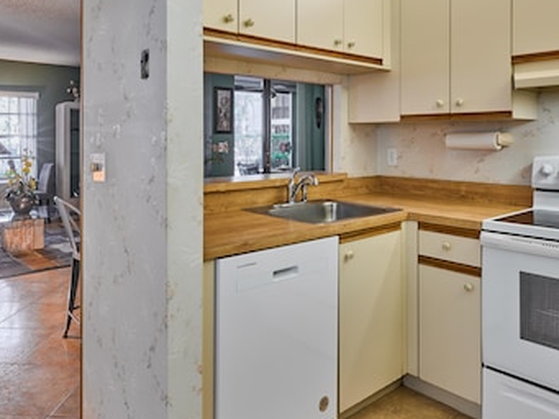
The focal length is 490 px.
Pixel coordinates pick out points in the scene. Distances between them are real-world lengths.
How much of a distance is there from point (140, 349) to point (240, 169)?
160 centimetres

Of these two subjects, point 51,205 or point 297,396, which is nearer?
point 297,396

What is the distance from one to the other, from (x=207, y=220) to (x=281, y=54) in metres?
0.88

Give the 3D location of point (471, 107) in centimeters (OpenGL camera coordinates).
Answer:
(99, 54, -245)

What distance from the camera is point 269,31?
85.5 inches

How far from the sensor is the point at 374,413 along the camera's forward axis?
8.09 feet

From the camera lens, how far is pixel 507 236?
2063 millimetres

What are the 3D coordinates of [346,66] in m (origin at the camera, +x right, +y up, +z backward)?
(0.39, 0.83, -2.69)

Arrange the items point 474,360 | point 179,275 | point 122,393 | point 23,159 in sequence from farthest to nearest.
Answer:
point 23,159 → point 474,360 → point 122,393 → point 179,275

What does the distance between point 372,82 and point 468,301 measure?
1377 mm

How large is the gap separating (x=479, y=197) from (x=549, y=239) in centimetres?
83

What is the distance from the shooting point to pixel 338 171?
3.09 metres

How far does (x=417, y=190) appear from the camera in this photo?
3.06 metres

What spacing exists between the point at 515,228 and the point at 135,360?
1559 millimetres

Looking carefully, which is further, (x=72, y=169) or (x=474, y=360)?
(x=72, y=169)

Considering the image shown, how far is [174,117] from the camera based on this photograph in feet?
4.84

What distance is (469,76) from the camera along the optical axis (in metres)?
2.43

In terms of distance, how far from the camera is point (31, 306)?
3.86 metres

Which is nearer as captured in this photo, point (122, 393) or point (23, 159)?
point (122, 393)

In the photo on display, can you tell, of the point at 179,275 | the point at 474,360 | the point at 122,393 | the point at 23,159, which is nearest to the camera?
the point at 179,275

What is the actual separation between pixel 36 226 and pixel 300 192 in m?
3.85

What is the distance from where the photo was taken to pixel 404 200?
2.92m

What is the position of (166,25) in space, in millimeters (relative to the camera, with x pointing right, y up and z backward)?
(-340, 559, -1421)
